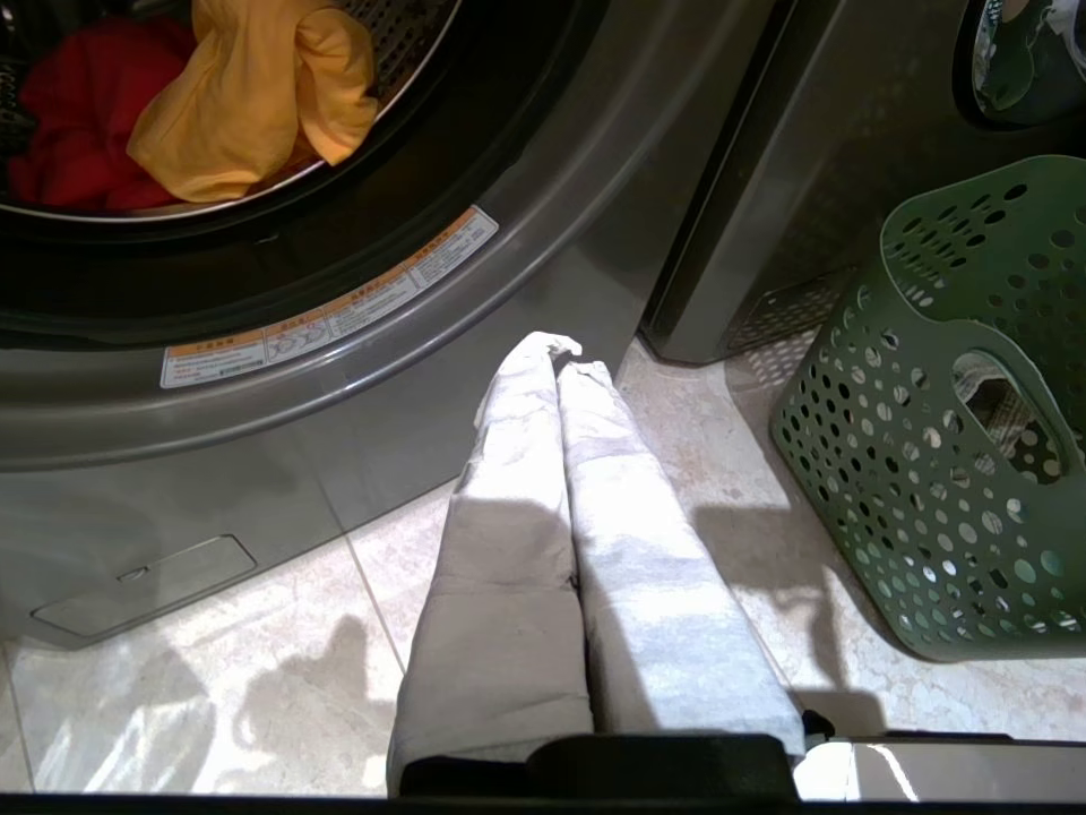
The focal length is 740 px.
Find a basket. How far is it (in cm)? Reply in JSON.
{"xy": [951, 352], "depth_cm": 49.5}
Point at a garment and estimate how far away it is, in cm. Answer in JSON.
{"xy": [267, 92], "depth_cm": 40.4}
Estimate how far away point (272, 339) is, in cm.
44.3
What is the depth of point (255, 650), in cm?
67.3
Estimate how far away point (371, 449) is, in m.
0.574
